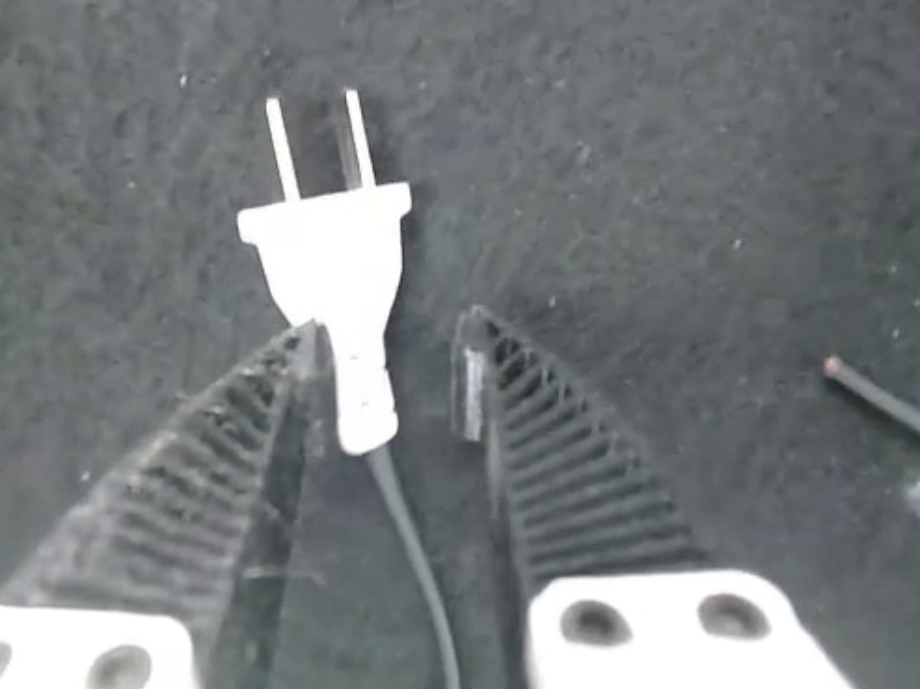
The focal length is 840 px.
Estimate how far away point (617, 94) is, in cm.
13.2
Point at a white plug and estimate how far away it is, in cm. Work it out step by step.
Pixel: (328, 248)
Edges: (264, 266), (399, 274)
Size in the image = sqrt((399 - 264)^2 + (274 - 266)^2) = 135 px
Real size ≈ 2.0 cm
Depth = focal length * real size / size in the image = 840 * 2.0 / 135 = 12.4 cm
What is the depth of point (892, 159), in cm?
13.6
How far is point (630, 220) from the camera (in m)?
0.134
